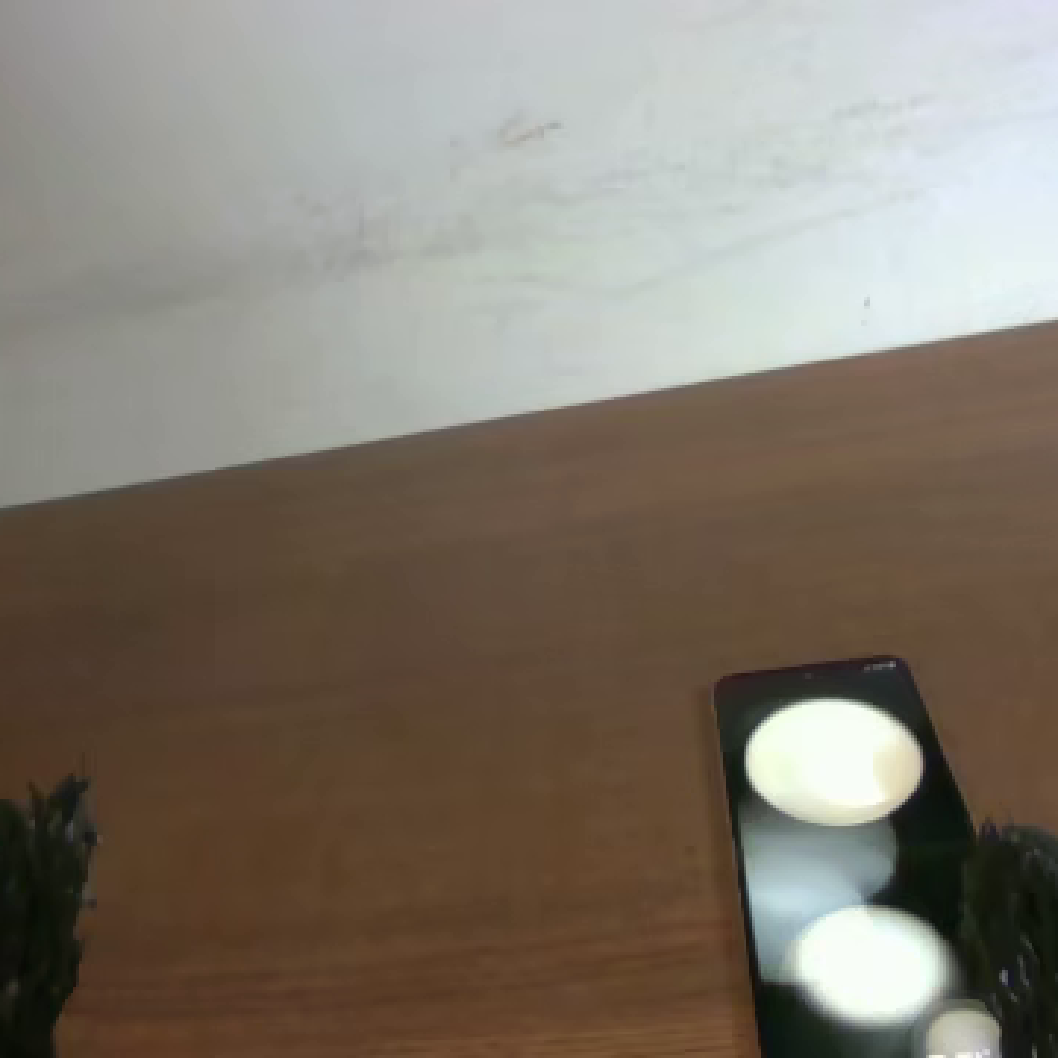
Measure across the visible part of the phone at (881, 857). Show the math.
Actual size: about 6.9 cm
Endpoints: (739, 877), (969, 846)
Size in pixels = sqrt((969 - 739)^2 + (877 - 846)^2) = 232 px
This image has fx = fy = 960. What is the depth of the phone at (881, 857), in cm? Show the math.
Depth = focal length * actual size / size in pixels = 960 * 6.9 / 232 = 28.6 cm
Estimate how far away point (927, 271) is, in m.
0.577
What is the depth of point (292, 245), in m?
0.584
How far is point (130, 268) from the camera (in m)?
0.597
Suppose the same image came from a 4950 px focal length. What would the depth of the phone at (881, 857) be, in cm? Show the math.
Depth = focal length * actual size / size in pixels = 4950 * 6.9 / 232 = 147.2 cm
